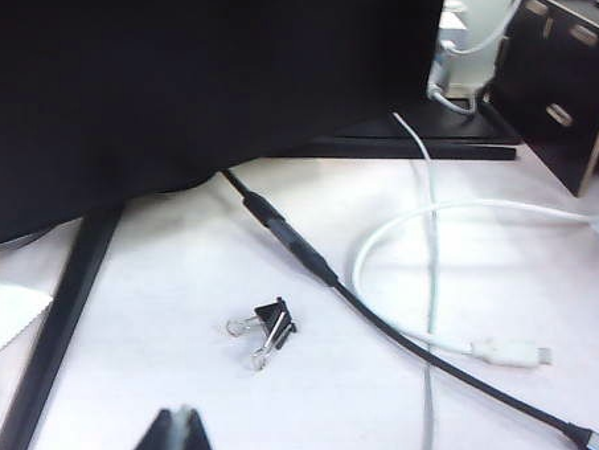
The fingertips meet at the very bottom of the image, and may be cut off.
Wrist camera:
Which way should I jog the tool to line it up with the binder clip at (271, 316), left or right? right
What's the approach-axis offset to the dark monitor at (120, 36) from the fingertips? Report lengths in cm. 23.8
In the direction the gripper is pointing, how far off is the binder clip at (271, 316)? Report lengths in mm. 174
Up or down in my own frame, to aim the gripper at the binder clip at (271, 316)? down
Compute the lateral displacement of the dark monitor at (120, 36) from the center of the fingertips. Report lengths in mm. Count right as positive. -53
